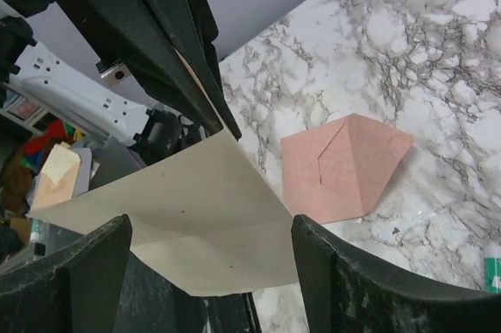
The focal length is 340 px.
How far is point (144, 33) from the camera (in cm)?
15.8
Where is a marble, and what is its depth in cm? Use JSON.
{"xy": [394, 45], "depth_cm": 53.4}
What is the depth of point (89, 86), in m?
0.505
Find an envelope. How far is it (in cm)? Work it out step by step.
Position in the image: (340, 163)
Endpoints: (283, 179), (403, 155)
Apparent size = √((403 - 283)² + (179 - 155)²) = 122 px
True size ≈ 17.4 cm
Depth = focal length × true size / apparent size = 340 × 17.4 / 122 = 48.5 cm
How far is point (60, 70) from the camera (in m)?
0.483
